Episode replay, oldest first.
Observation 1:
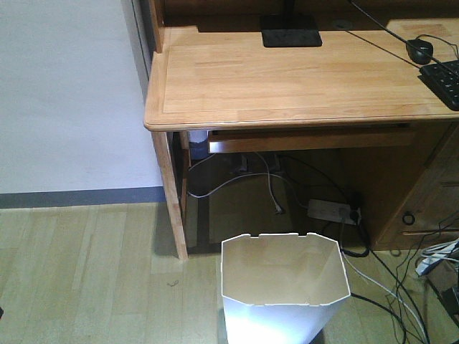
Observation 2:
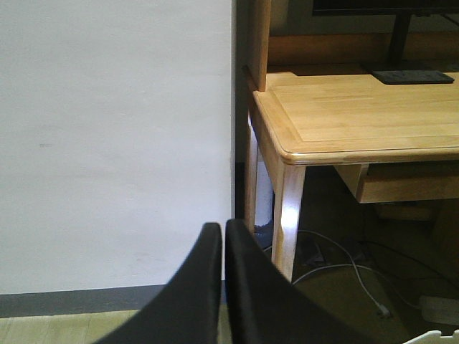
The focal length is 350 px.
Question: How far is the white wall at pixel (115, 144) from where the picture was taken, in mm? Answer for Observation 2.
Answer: 863

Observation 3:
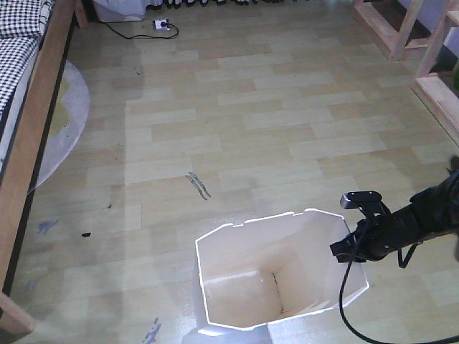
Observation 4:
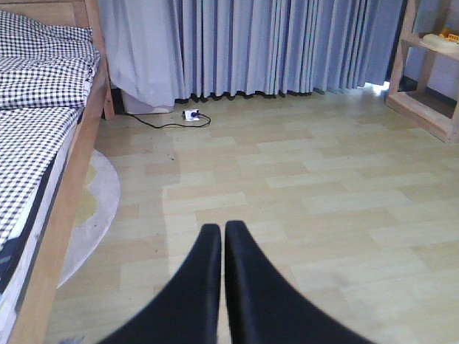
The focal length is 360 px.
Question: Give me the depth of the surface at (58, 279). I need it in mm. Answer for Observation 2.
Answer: 1081

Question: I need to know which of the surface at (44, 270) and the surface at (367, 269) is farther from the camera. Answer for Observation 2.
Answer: surface at (367, 269)

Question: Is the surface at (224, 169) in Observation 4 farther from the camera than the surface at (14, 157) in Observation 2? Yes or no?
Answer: Yes.

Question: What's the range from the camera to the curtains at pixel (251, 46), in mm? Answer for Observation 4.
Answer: 2566

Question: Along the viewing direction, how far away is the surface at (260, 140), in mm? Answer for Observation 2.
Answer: 792

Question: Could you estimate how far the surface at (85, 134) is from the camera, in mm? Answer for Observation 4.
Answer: 1483

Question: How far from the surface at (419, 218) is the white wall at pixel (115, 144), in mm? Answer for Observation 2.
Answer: 1319

